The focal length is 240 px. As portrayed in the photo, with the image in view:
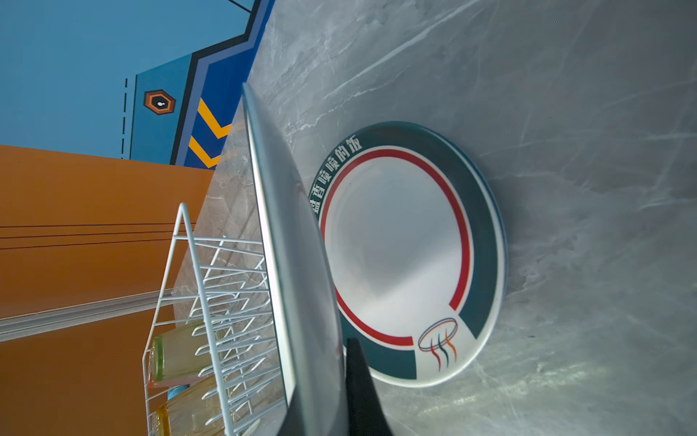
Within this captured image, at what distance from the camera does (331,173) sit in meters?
0.230

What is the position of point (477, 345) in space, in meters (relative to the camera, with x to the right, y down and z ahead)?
(0.076, 0.070, 0.135)

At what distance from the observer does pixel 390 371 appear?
178mm

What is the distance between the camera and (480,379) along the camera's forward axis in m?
0.157

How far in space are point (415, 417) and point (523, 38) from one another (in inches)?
9.96

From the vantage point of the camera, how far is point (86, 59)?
34.0cm

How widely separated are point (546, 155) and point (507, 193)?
0.026m

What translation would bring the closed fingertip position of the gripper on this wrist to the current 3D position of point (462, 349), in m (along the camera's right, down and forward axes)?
(0.073, 0.026, 0.049)

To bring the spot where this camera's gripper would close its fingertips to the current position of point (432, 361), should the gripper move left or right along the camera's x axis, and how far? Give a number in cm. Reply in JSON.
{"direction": "right", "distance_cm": 6.1}

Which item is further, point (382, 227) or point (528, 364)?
point (382, 227)

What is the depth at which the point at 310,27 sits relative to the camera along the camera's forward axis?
29.0 centimetres

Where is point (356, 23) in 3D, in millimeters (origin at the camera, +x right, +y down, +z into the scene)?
(16, -170, 237)

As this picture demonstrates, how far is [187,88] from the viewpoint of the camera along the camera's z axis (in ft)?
1.379

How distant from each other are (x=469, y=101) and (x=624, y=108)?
72 mm

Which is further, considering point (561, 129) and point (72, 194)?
point (72, 194)

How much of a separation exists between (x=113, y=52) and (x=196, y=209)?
373 mm

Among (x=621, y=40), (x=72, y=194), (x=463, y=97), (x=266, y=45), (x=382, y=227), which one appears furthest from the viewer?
(x=72, y=194)

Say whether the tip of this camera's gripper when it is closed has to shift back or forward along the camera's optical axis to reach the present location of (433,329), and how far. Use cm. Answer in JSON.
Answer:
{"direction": "forward", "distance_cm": 6.9}

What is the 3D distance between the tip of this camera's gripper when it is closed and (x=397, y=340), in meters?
0.107

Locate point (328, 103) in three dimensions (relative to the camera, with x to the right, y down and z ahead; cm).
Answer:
(-1.3, -11.0, 26.6)

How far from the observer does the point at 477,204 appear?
138 mm

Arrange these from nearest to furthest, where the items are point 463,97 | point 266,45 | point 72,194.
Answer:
point 463,97, point 266,45, point 72,194

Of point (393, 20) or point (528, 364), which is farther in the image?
point (393, 20)

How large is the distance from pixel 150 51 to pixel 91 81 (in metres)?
0.097

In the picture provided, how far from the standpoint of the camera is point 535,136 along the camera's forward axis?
0.137 metres

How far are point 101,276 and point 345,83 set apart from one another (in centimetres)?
86.5

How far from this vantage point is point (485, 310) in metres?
0.134
